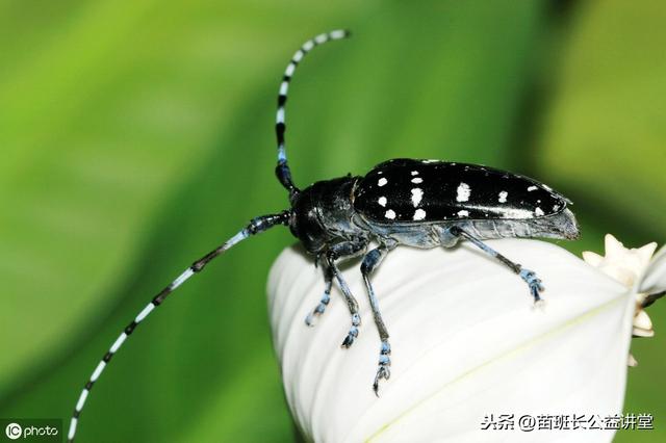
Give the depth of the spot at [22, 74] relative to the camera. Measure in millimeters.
~134 mm.

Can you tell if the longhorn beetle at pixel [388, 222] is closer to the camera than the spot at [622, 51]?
Yes.

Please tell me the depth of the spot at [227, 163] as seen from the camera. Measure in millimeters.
~142 mm.

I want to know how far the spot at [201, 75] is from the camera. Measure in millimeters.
~143 mm.

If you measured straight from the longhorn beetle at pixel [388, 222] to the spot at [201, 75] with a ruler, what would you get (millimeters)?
~35 mm.

